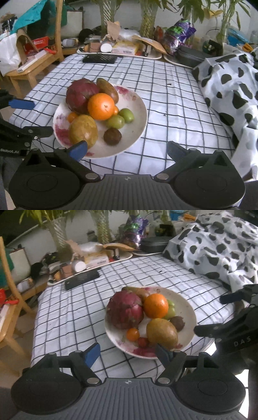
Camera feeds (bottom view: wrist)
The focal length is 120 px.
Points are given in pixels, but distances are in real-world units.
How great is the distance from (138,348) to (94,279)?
1.080 feet

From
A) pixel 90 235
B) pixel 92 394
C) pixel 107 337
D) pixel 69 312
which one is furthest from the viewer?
pixel 90 235

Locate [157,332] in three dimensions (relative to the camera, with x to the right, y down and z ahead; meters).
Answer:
(0.049, 0.024, 0.194)

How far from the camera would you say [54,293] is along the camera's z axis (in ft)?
1.33

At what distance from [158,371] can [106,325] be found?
135 millimetres

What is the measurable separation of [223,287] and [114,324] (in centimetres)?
42.8

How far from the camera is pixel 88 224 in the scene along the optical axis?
0.79 metres

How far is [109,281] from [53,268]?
0.35 metres

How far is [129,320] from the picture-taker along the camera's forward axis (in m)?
0.22

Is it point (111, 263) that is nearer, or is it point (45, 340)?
point (45, 340)

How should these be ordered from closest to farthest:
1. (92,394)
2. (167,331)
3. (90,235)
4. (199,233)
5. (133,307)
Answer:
1. (92,394)
2. (167,331)
3. (133,307)
4. (199,233)
5. (90,235)

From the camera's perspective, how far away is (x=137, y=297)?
0.23 m

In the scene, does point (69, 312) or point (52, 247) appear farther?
point (52, 247)

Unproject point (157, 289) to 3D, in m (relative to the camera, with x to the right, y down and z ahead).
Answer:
(0.078, -0.076, 0.310)

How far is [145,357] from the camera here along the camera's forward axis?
0.19 metres

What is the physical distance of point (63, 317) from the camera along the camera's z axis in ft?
1.03

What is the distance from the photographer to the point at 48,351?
240 millimetres

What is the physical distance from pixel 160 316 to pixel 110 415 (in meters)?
0.20

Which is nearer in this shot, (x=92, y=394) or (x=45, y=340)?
(x=92, y=394)

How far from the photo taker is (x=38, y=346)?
0.25m

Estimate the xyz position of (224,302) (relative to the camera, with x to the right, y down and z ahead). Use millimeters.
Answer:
(192, -31, 182)

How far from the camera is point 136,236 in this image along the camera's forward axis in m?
0.51

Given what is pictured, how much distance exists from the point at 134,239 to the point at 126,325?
0.50 meters
